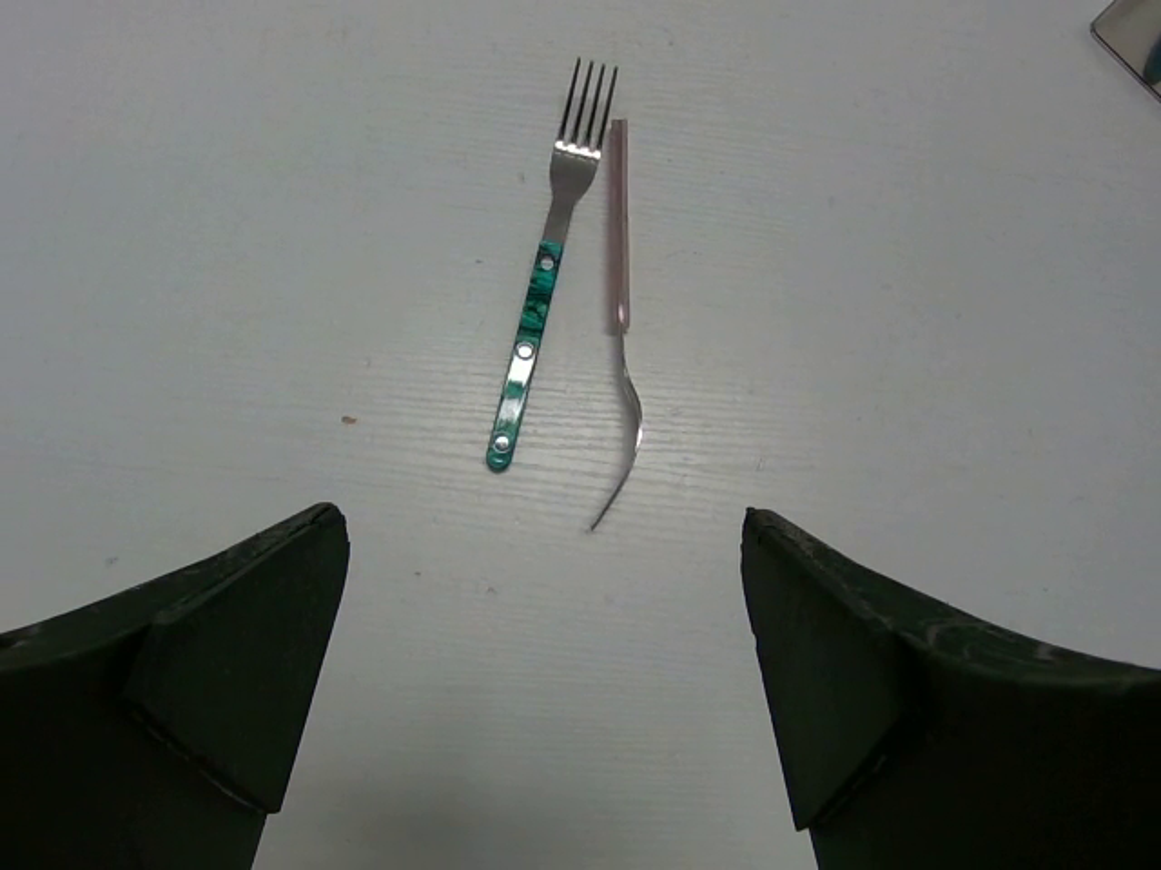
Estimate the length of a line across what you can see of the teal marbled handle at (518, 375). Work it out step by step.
True span ≈ 11.5 cm
Endpoints: (495, 470), (552, 243)
Span in pixels = sqrt((552 - 495)^2 + (470 - 243)^2) = 234 px
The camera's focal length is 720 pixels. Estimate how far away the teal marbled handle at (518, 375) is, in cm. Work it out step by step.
Depth = focal length * true span / span in pixels = 720 * 11.5 / 234 = 35.4 cm
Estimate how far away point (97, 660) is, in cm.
7.3
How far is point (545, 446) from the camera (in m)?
0.341
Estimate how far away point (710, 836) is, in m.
0.313
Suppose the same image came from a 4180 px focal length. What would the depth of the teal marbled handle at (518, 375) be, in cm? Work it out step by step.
Depth = focal length * true span / span in pixels = 4180 * 11.5 / 234 = 205.4 cm
